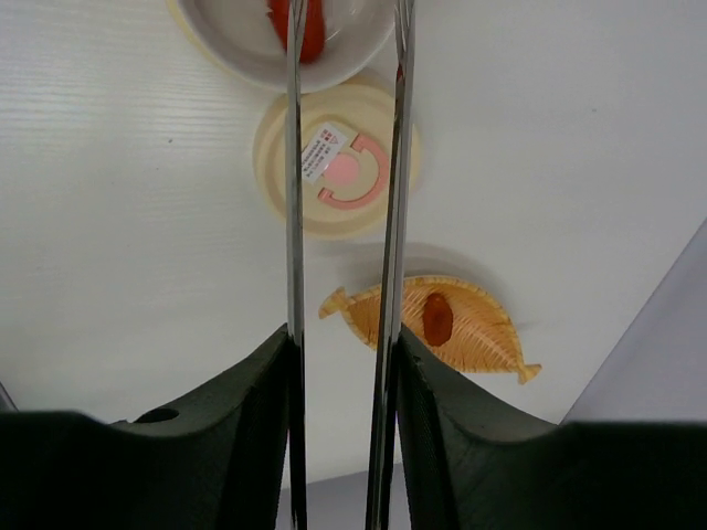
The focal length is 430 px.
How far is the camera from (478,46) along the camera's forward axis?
11.31 inches

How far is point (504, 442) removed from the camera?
42 millimetres

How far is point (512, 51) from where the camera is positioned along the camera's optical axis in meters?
0.296

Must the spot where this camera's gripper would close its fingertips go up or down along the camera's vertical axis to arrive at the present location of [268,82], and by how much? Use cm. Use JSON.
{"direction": "up", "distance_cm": 11.6}

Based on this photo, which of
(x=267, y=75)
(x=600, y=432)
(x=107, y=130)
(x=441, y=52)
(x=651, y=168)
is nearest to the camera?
(x=600, y=432)

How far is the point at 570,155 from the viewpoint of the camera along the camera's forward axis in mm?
368

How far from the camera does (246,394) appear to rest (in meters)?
0.083

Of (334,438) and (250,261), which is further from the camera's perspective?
(334,438)

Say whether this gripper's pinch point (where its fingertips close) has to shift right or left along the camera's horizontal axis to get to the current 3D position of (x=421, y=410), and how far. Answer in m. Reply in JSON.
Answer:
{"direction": "right", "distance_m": 0.017}

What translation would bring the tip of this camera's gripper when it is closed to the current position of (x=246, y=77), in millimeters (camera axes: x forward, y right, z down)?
(64, -49, -114)

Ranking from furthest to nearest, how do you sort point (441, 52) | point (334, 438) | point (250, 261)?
point (334, 438) → point (250, 261) → point (441, 52)

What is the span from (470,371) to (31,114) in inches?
16.71

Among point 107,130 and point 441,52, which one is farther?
point 441,52

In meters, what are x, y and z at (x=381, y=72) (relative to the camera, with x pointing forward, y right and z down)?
(0.280, 0.018, -0.128)

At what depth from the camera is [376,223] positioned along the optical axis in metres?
0.332

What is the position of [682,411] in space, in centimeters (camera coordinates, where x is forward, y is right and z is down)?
(54.3, 41.7, 18.1)

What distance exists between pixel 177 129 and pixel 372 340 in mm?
238

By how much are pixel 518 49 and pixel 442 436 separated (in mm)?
308

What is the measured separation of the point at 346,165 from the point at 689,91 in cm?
30.6

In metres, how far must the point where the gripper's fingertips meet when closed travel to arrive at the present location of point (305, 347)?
0.285

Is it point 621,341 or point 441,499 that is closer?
point 441,499

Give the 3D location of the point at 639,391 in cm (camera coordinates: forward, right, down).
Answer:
(59.8, 39.9, 17.1)

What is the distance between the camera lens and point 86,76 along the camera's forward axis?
23.6cm

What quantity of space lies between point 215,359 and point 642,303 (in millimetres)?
527

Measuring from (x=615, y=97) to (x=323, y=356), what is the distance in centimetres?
34.5

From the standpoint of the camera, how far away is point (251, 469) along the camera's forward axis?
72 millimetres

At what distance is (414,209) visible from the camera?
0.358m
